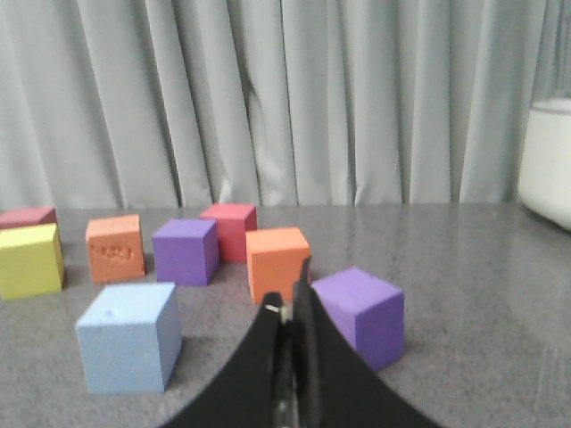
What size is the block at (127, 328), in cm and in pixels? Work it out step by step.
Real size: about 8.5 cm
Opposite edges: (125, 285), (131, 391)
Size in pixels = sqrt((131 - 125)^2 + (391 - 285)^2) = 106 px
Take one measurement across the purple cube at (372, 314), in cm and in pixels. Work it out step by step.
Real size: about 8.2 cm
Opposite edges: (346, 269), (397, 358)
Size in pixels = sqrt((397 - 346)^2 + (358 - 269)^2) = 103 px
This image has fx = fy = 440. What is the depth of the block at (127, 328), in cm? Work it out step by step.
Distance from the camera = focal length * real size / size in pixels = 440 * 8.5 / 106 = 35.3 cm
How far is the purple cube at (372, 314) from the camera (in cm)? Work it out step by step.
Distance from the camera = focal length * real size / size in pixels = 440 * 8.2 / 103 = 35.0 cm
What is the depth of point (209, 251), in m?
0.512
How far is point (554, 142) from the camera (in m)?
0.606
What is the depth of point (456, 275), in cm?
51.2
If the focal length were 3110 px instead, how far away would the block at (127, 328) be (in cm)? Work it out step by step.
Distance from the camera = focal length * real size / size in pixels = 3110 * 8.5 / 106 = 249.4 cm
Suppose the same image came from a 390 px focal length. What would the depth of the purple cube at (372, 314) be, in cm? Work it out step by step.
Distance from the camera = focal length * real size / size in pixels = 390 * 8.2 / 103 = 31.0 cm
